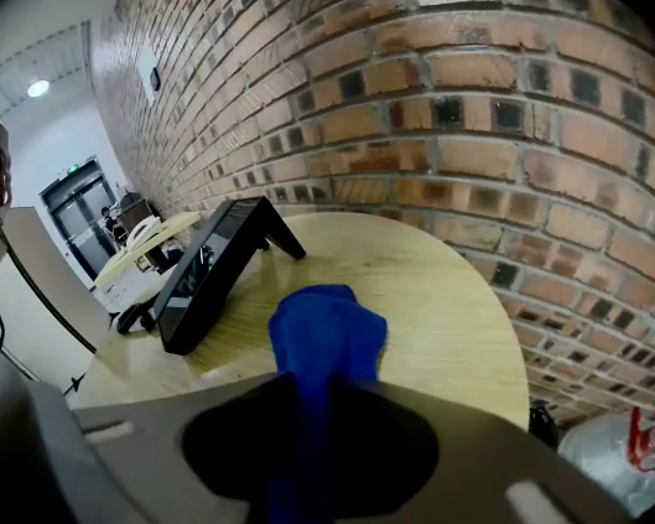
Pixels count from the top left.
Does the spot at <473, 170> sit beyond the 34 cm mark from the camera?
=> no
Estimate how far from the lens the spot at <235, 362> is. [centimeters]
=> approx. 14.2 cm
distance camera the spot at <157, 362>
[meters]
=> approx. 0.148 m
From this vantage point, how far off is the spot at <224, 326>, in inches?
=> approx. 7.2 in
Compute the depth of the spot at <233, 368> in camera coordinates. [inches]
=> approx. 5.4 in
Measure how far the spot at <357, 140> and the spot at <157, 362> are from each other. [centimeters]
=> approx. 43.7 cm
